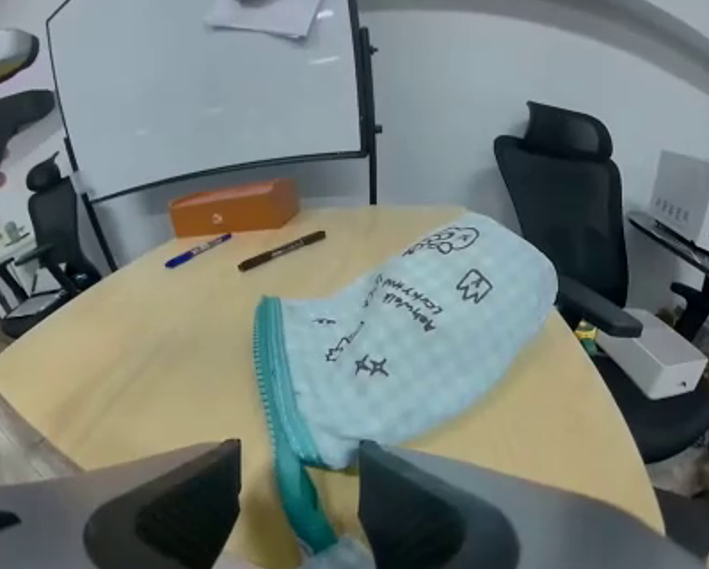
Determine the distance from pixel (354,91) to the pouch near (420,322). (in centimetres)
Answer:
Around 69.1 centimetres, point to point.
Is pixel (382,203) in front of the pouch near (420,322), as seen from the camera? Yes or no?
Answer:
No.
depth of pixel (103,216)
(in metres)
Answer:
1.122 metres.
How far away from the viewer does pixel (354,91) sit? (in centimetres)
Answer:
60.9 centimetres.
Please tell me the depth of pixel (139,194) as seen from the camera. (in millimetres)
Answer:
Its depth is about 1050 millimetres.
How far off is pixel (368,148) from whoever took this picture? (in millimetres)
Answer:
Looks like 675 millimetres.
